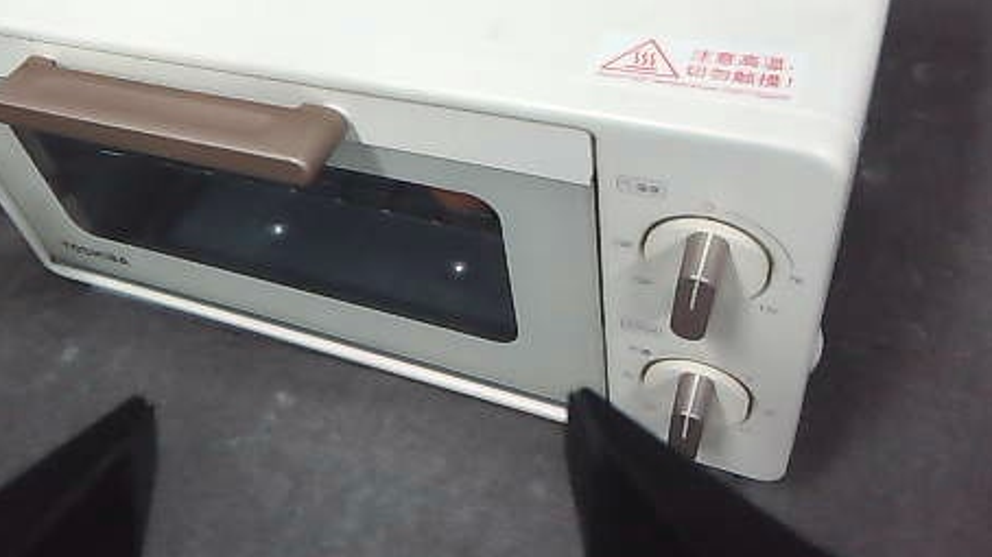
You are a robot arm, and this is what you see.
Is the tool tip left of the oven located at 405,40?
yes

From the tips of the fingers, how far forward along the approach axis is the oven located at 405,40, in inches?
Moving straight along its axis, the tool tip reaches the level of the oven located at 405,40 after 7.8 inches.

